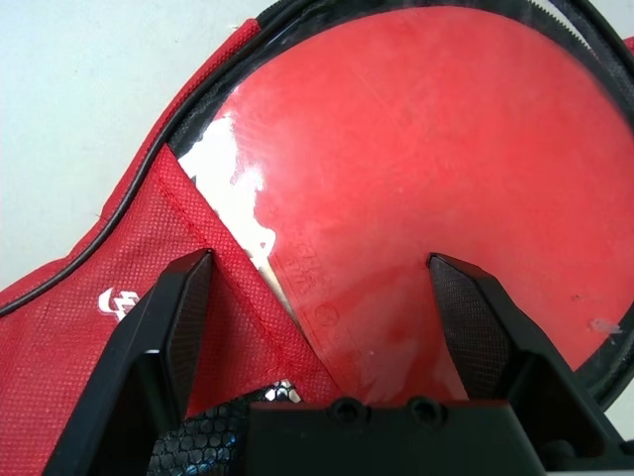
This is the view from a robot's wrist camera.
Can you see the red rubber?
yes

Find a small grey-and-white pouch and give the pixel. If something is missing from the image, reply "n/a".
n/a

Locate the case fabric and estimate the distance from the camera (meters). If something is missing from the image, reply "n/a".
(x=100, y=328), 0.127m

